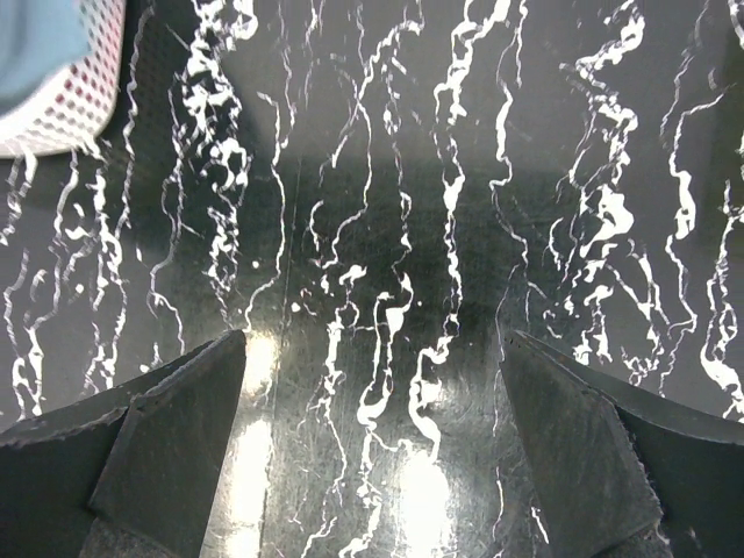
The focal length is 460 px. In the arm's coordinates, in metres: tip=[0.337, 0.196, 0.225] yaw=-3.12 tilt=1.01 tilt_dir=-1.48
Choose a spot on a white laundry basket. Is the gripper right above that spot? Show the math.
White laundry basket: pixel (68, 111)
Going straight down, the gripper lands at: (405, 346)
Error right in the image ≈ -0.243 m
Error up in the image ≈ 0.173 m
Image right, in the arm's axes = (cos(yaw), sin(yaw)) = (cos(-3.12), sin(-3.12)) = (-1.000, -0.022)
Image up, in the arm's axes = (-sin(yaw), cos(yaw)) = (0.022, -1.000)
Move = error right × image right + error up × image up = -0.243 × (-1.000, -0.022) + 0.173 × (0.022, -1.000) = (0.247, -0.168) m
New position = tip + move = (0.337, 0.196) + (0.247, -0.168) = (0.584, 0.028) m
Length of the move = √(0.247² + (-0.168)²) = 0.299 m
Lined up (within 0.02 m)? 0.299 ≥ 0.02, so no
